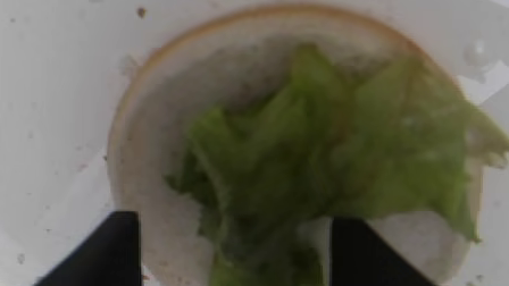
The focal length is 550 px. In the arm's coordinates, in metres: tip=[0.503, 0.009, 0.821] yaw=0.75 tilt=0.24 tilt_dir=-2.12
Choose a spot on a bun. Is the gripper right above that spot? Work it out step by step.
Bun: at (156, 142)
Going straight down, the gripper lands at: (236, 256)
Offset right in the picture: about -0.027 m
Offset up in the picture: about 0.010 m
Picture right, in the arm's axes = (cos(yaw), sin(yaw)) = (cos(0.75), sin(0.75)) = (0.732, 0.682)
Picture up, in the arm's axes = (-sin(yaw), cos(yaw)) = (-0.682, 0.732)
Move = offset right * picture right + offset up * picture up = -0.027 * (0.732, 0.682) + 0.010 * (-0.682, 0.732) = (-0.027, -0.011) m
Goal = tip + move = (0.503, 0.009) + (-0.027, -0.011) = (0.476, -0.002) m
Length of the move = sqrt((-0.027)^2 + (-0.011)^2) = 0.029 m
Lined up (within 0.02 m)? 0.029 >= 0.02, so no
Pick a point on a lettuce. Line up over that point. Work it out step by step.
Lettuce: at (326, 178)
Going straight down, the gripper lands at: (236, 256)
Offset right in the picture: about 0.018 m
Offset up in the picture: about 0.019 m
Picture right, in the arm's axes = (cos(yaw), sin(yaw)) = (cos(0.75), sin(0.75)) = (0.732, 0.682)
Picture up, in the arm's axes = (-sin(yaw), cos(yaw)) = (-0.682, 0.732)
Move = offset right * picture right + offset up * picture up = 0.018 * (0.732, 0.682) + 0.019 * (-0.682, 0.732) = (0.000, 0.026) m
Goal = tip + move = (0.503, 0.009) + (0.000, 0.026) = (0.503, 0.035) m
Length of the move = sqrt(0.000^2 + 0.026^2) = 0.026 m
Lined up before the move (within 0.02 m)? 0.026 >= 0.02, so no
